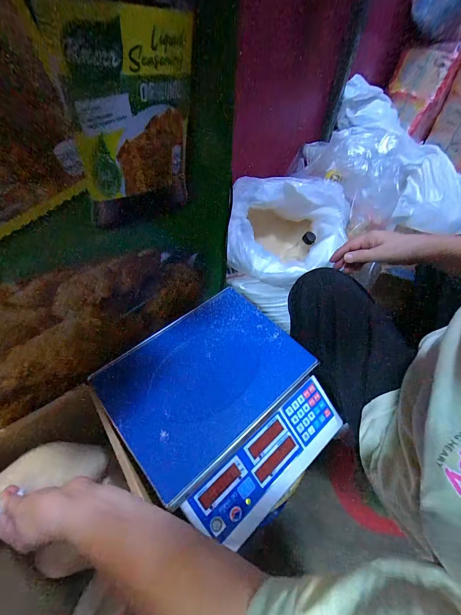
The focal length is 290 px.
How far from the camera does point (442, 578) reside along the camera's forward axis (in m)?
0.154

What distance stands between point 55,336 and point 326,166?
0.827 meters

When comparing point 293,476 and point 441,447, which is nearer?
point 441,447

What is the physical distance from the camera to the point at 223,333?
1.684 feet

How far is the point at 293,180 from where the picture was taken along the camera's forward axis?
2.397 ft

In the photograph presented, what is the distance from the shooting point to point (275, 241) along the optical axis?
806 millimetres

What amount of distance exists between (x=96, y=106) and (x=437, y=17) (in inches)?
44.28

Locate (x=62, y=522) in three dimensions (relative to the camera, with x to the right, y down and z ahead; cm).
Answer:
(-16.5, 21.2, 28.3)

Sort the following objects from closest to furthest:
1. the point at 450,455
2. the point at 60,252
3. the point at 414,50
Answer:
the point at 450,455
the point at 60,252
the point at 414,50

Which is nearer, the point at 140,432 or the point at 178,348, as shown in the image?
the point at 140,432

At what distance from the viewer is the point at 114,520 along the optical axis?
0.282m

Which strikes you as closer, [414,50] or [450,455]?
[450,455]

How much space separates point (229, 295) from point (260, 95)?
530mm

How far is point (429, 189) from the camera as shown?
41.14 inches

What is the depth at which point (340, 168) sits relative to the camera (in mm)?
843

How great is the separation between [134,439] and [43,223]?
29.2 centimetres

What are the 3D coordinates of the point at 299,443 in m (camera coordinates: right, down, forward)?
(0.108, 0.213, 0.450)

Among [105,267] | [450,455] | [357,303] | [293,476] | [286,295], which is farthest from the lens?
[286,295]

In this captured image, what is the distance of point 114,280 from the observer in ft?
1.367

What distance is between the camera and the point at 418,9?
797 mm

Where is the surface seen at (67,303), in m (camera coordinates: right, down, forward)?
(-0.214, -0.005, 0.378)

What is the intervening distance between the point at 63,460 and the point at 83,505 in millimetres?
189

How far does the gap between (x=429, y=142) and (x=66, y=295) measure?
1.325 metres
